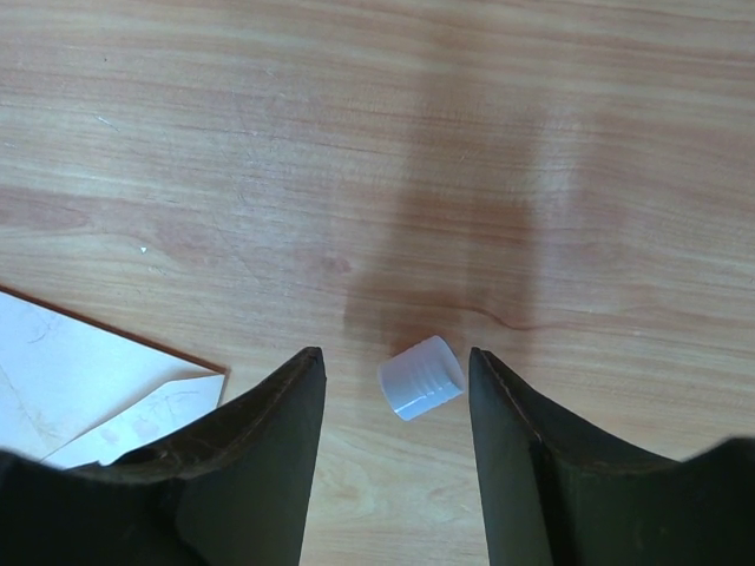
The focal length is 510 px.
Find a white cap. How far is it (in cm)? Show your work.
Position in the image: (420, 376)
Opposite edges: (386, 397), (456, 359)
Apparent span = √((456 − 386)² + (397 − 359)²) = 80 px
Actual span ≈ 2.5 cm
Distance from the camera = focal length × actual span / apparent span = 510 × 2.5 / 80 = 15.9 cm
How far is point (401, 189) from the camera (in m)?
0.149
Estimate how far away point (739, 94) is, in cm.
13.3
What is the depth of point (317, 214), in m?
0.154
